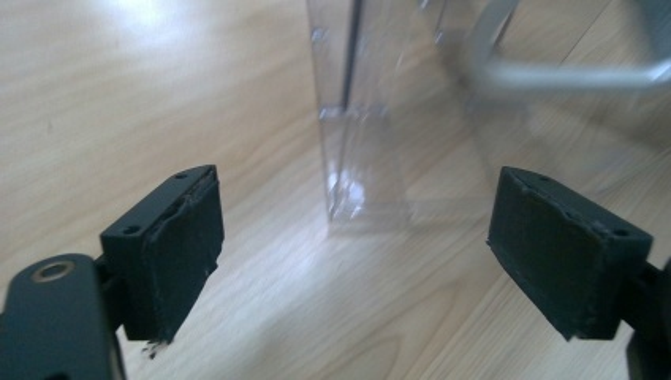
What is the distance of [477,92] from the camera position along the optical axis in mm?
239

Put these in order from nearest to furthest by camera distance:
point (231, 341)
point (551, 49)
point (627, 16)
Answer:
point (231, 341), point (551, 49), point (627, 16)

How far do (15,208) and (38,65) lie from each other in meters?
0.108

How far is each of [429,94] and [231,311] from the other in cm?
18.2

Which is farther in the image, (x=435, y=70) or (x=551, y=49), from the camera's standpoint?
(x=551, y=49)

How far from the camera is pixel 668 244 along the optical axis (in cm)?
18.7

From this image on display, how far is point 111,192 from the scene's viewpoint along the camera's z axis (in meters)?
0.177

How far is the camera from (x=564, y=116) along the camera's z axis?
0.766 ft

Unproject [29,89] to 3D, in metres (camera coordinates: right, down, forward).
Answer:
(-0.187, -0.062, 0.208)

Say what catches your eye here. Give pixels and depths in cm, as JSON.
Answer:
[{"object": "bin", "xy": [364, 117], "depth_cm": 21.8}]

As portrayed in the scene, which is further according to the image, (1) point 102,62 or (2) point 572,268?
(1) point 102,62

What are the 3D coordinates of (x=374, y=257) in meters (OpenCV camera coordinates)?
(0.019, 0.033, 0.170)

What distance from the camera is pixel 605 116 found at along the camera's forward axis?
236 mm

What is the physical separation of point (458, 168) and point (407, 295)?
0.276 feet

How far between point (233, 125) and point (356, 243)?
103 mm

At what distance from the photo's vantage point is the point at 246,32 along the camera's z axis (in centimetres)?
25.3

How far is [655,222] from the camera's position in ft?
0.636

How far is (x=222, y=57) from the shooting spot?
0.777ft
